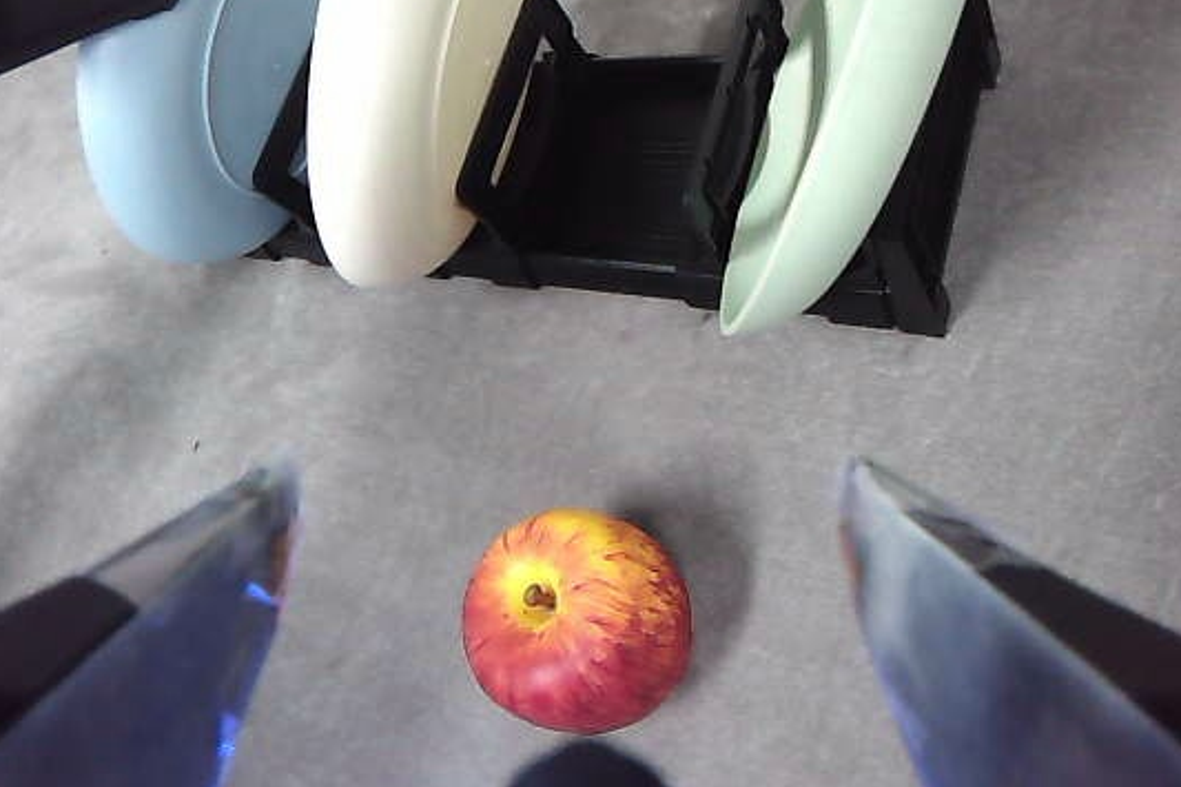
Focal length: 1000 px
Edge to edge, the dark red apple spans 7.7 cm.
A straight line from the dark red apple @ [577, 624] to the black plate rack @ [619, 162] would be 22.1 cm long.
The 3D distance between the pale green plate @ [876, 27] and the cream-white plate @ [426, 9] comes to 15.4 cm.
